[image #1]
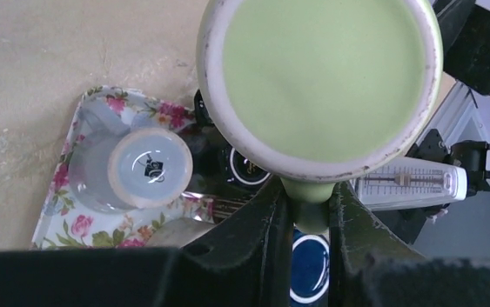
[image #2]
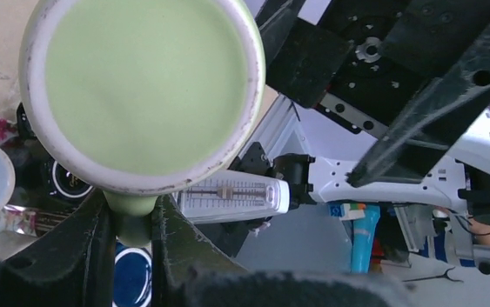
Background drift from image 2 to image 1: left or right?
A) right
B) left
A
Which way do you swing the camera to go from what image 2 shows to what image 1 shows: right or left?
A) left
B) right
A
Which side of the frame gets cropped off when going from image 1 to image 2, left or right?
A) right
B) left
B
